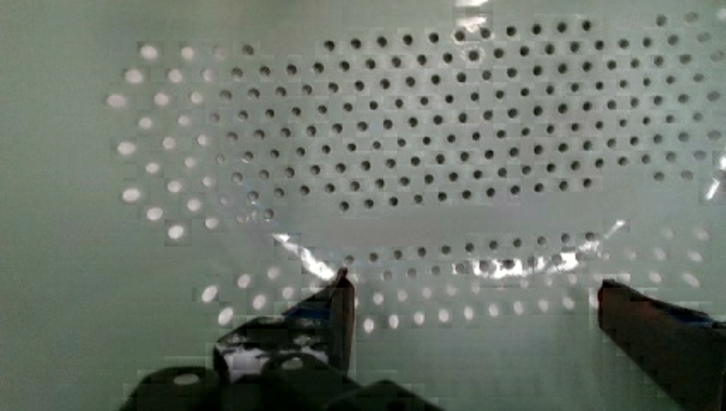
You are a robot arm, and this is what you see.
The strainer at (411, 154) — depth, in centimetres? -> 18.1 cm.
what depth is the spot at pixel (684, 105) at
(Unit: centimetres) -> 18.0 cm.
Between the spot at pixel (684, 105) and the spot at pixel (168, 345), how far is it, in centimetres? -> 19.4 cm.
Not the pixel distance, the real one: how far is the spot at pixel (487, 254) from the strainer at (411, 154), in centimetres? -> 4.3 cm.
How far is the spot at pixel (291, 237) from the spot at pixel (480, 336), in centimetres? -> 7.4 cm.
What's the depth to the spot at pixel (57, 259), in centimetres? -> 18.2 cm.
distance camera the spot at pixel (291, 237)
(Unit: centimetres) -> 18.2 cm.
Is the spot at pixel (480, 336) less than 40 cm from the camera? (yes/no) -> Yes.
